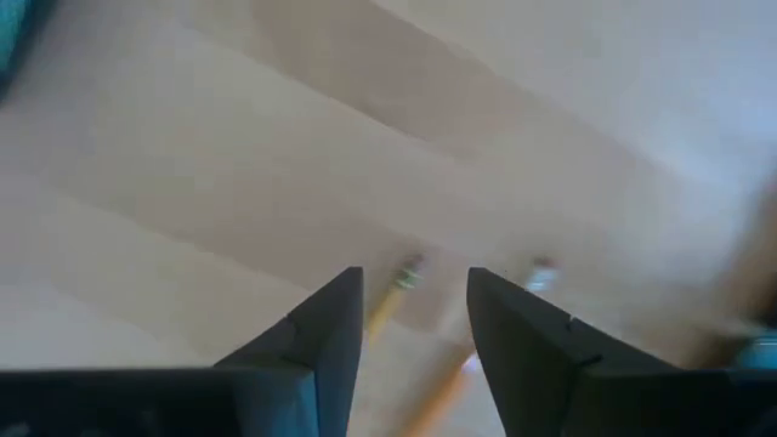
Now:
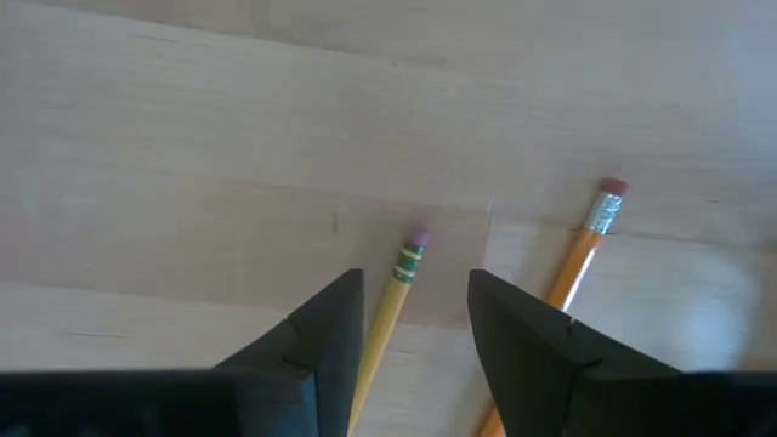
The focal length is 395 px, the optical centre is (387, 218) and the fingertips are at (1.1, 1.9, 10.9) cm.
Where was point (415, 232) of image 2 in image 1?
[416, 258]
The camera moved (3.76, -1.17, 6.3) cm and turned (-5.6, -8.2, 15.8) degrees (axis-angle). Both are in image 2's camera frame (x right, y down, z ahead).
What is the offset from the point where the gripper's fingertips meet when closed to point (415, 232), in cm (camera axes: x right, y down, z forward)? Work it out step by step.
In image 1: (416, 258)
Lens distortion: small
With the camera's turn undone = (416, 258) rotated by (5.6, 8.2, -15.8) degrees = (478, 203)
Shift in x = 478 - 415 = 63 px
Pixels from centre = 478 - 387 = 91 px
Depth = (focal length * move right - pixels from centre * move ahead) / shift = (395 * 3.76 - 91 * 6.3) / 63 = (1485.2 - 573.3) / 63 = 911.9 / 63 = 14.5 cm
Right of the camera = (x - centre x) * depth / focal length = (415 - 387) * 14.5 / 395 = 1.0 cm
Down from the camera = (y - centre y) * depth / focal length = (232 - 218) * 14.5 / 395 = 0.5 cm
Offset = (right, down, depth) - fingertips = (1.0, 0.5, 14.5) - (1.1, 1.9, 10.9) = (-0.1, -1.4, 3.6) cm
Would the fingertips close on that exact spot? no
